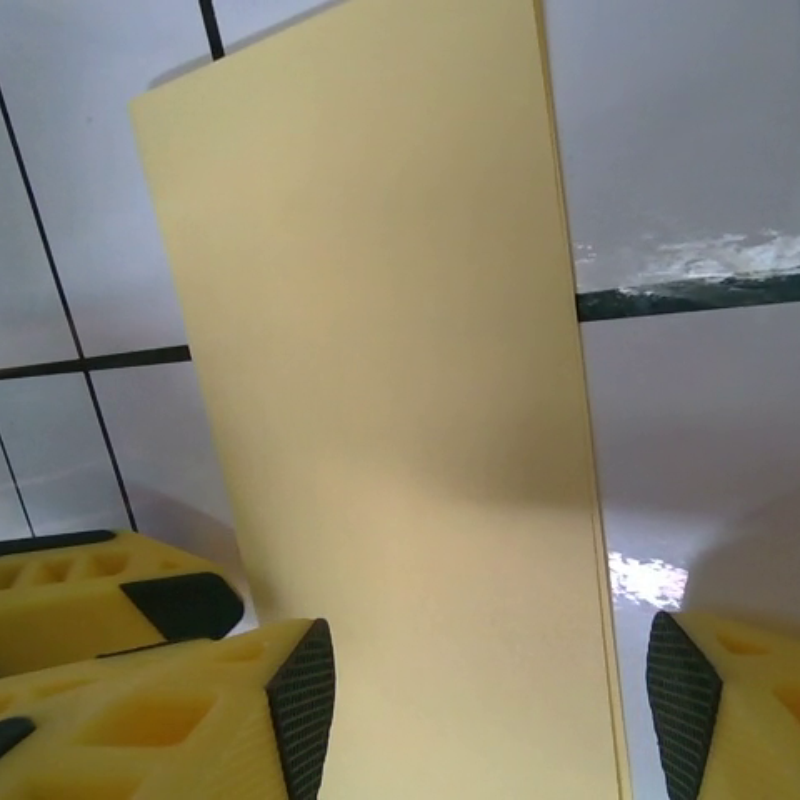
Depth-wise, along the approach, the paper near <377, 334> lies in front of the fingers by 43 mm.
Relative to the gripper, the paper near <377, 334> is on the left.
Pointing the TCP at the paper near <377, 334> means moving it in the image up.
